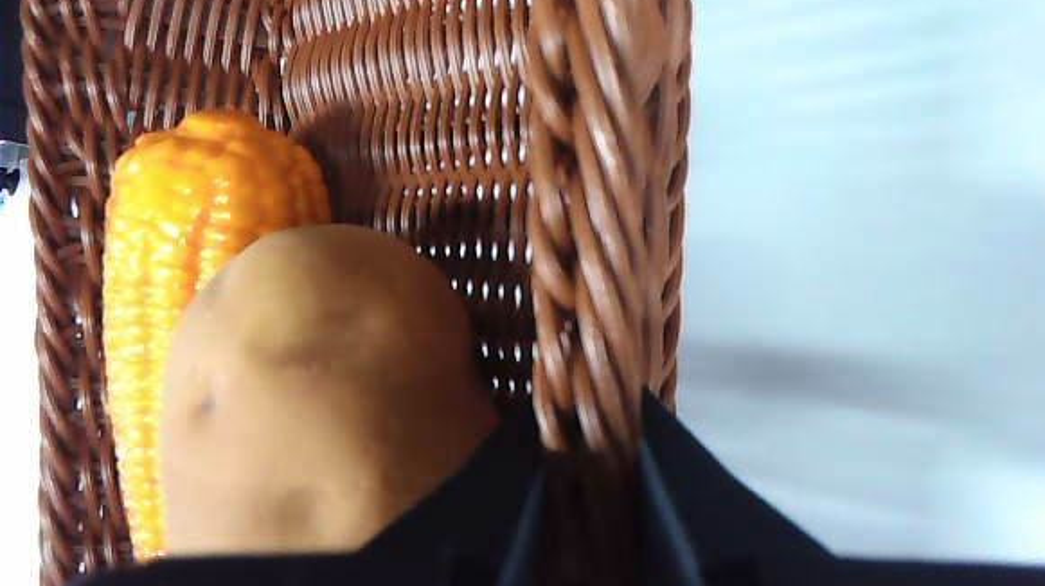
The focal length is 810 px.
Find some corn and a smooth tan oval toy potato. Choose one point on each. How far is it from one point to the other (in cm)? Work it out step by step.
Corn: pixel (202, 187), depth ~ 18.9 cm
Smooth tan oval toy potato: pixel (326, 398), depth ~ 14.2 cm
Offset in the image plane ~ 5.9 cm
Depth offset = 18.9 - 14.2 = 4.7 cm
Total distance = sqrt(offset in the image plane**2 + depth offset**2) = sqrt(5.9**2 + 4.7**2) = 7.5 cm
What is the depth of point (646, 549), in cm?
10.7
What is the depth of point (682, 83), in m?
0.14
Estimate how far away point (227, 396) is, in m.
0.14
